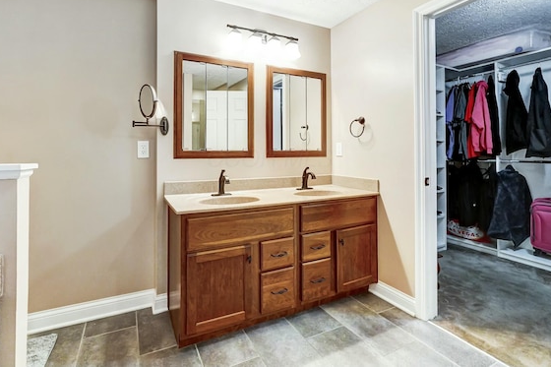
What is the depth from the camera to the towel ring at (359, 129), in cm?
243.0
